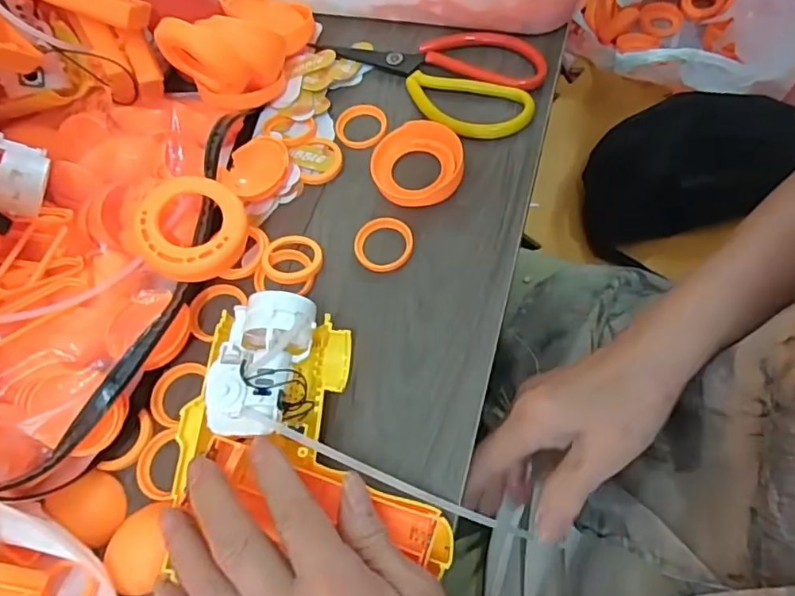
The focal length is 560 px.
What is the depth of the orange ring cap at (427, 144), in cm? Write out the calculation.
Opposite edges: (369, 164), (464, 164)
Real size ≈ 6.1 cm
Size in pixels = 464 − 369 = 95 px
Distance from the camera = focal length × real size / size in pixels = 560 × 6.1 / 95 = 36.0 cm
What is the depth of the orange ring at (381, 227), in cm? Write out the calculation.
Opposite edges: (353, 244), (414, 244)
Real size ≈ 3.7 cm
Size in pixels = 414 − 353 = 61 px
Distance from the camera = focal length × real size / size in pixels = 560 × 3.7 / 61 = 34.0 cm
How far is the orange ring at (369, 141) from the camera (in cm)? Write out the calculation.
Opposite edges: (335, 126), (388, 126)
Real size ≈ 3.7 cm
Size in pixels = 388 − 335 = 53 px
Distance from the camera = focal length × real size / size in pixels = 560 × 3.7 / 53 = 39.1 cm
